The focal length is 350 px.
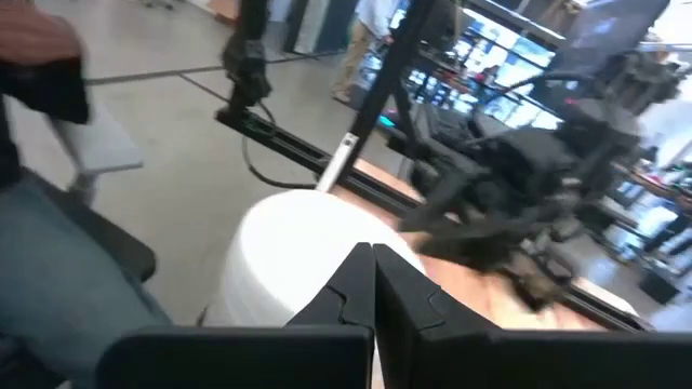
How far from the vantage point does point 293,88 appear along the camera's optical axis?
146.77 inches

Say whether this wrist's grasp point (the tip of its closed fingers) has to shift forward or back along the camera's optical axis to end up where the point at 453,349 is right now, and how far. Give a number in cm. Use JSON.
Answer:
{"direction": "back", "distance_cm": 5.3}

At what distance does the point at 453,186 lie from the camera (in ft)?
1.023

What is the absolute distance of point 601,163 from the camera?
305 millimetres

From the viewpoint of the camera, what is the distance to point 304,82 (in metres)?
4.074

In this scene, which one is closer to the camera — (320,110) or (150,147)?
(150,147)

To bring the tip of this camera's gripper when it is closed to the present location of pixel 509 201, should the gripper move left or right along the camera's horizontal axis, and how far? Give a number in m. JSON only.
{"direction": "right", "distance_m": 0.136}

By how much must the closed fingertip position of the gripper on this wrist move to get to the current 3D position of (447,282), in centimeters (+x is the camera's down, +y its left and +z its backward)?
(12.7, -16.4, -48.1)

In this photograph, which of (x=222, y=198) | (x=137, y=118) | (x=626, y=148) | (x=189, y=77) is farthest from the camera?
(x=189, y=77)

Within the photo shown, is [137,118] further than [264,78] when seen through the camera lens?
Yes

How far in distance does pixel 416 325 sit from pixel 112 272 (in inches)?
24.50

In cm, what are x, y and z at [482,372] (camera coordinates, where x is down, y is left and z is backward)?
(2.4, -1.9, -4.7)

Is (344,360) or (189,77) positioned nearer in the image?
(344,360)

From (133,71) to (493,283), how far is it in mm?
2821

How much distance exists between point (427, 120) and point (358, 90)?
2.921 meters

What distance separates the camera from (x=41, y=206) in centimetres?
54.9

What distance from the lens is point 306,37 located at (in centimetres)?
498.7

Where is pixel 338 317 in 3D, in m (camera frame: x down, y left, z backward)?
(0.021, 0.001, -0.062)

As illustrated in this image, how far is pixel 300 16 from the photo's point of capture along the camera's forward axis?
4.794 meters

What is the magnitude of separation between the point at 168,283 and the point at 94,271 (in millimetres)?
817

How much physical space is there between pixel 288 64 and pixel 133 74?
222.7 cm

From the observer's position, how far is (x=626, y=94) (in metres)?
0.424

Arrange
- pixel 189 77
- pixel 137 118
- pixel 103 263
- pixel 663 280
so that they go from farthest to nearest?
pixel 663 280 > pixel 189 77 > pixel 137 118 > pixel 103 263

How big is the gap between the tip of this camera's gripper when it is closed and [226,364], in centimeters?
7.7

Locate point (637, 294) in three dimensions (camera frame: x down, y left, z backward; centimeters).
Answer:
(90.3, -270.7, -319.9)

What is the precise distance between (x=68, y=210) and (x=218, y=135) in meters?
1.743

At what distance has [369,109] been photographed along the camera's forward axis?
0.632 m
